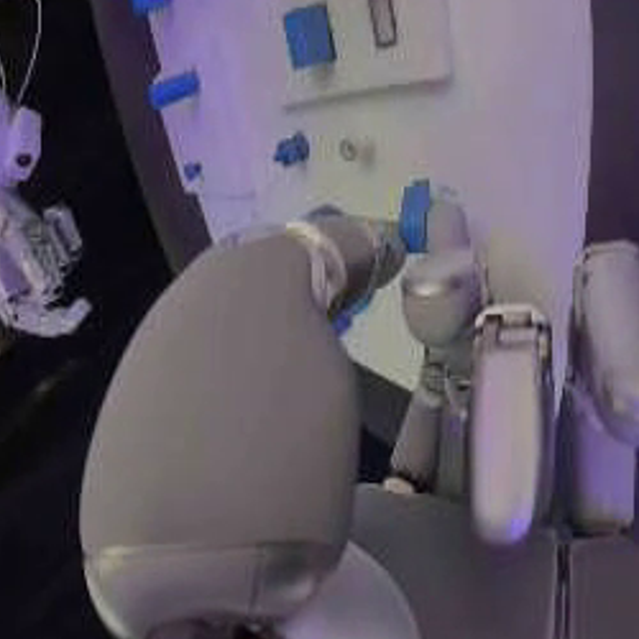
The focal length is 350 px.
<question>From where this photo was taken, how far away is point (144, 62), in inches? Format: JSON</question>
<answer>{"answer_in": 14.3}</answer>
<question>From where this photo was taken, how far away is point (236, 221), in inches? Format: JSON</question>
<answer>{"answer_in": 13.0}</answer>
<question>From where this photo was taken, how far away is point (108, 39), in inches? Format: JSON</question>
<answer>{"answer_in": 17.9}</answer>
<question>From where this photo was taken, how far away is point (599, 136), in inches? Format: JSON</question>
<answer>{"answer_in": 3.3}</answer>
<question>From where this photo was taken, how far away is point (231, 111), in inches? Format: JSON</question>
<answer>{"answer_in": 9.3}</answer>
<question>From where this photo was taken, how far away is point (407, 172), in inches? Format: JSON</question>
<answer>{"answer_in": 6.1}</answer>
